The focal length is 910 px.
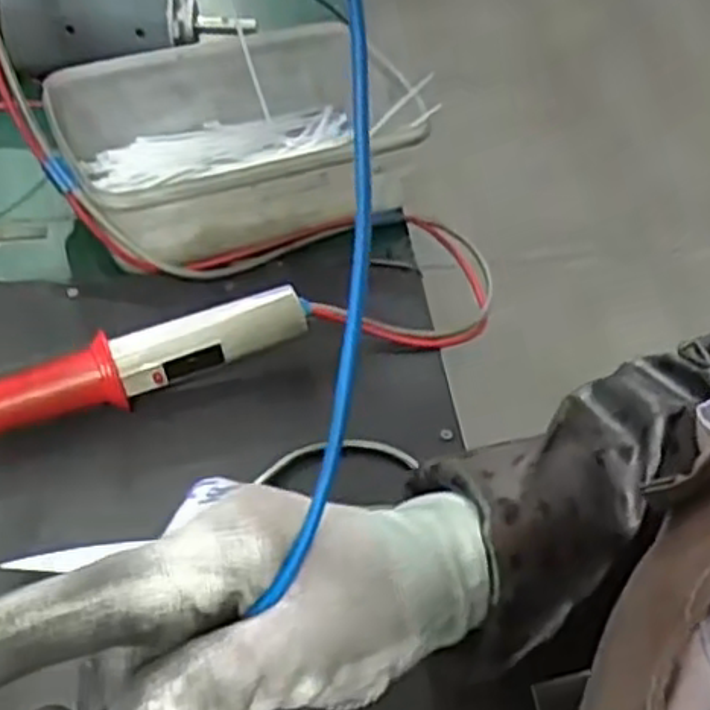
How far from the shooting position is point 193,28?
70.8cm

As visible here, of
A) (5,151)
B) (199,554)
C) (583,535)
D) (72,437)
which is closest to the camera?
(199,554)

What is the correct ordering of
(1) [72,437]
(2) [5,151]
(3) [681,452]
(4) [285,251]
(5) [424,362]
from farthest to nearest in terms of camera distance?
1. (2) [5,151]
2. (4) [285,251]
3. (5) [424,362]
4. (1) [72,437]
5. (3) [681,452]

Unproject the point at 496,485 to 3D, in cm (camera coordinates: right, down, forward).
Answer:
(4.8, 4.5, 30.9)

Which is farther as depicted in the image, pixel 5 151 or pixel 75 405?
pixel 5 151

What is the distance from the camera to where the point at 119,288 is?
557mm

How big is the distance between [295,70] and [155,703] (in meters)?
0.531

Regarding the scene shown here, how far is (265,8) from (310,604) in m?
0.644

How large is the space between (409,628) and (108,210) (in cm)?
34.5

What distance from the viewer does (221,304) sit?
1.622 feet

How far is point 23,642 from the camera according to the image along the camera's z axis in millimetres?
217

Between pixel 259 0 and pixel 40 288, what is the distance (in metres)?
0.347

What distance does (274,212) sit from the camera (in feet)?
1.880

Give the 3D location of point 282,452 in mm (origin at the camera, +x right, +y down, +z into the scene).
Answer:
(-39, 52, 487)

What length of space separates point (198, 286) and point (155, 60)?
0.567 ft

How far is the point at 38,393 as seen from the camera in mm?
471

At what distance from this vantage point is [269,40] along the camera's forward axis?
2.152 feet

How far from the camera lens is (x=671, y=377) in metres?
0.376

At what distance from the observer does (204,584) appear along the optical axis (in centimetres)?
23.5

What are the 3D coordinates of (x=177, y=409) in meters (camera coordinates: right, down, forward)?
(-0.096, 0.030, 0.495)

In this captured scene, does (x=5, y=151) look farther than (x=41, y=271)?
Yes

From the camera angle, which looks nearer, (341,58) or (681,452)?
(681,452)

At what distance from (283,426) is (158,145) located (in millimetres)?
254
